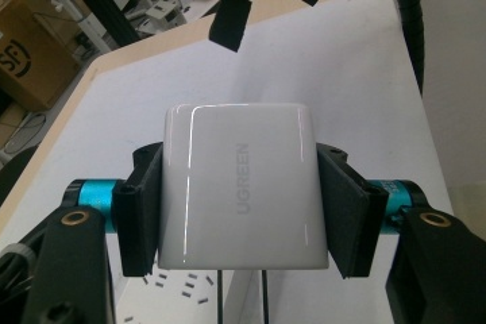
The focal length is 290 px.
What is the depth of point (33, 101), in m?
2.305
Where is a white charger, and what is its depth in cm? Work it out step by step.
Location: (243, 215)
Endpoints: (162, 186), (319, 186)
Size in pixels = 319 - 162 = 157 px
Actual size ≈ 4.9 cm
Distance from the camera = focal length · actual size / size in pixels = 290 · 4.9 / 157 = 9.1 cm
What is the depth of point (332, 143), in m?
0.257
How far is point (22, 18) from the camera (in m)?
2.167
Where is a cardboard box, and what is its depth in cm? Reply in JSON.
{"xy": [33, 68], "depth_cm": 223.2}
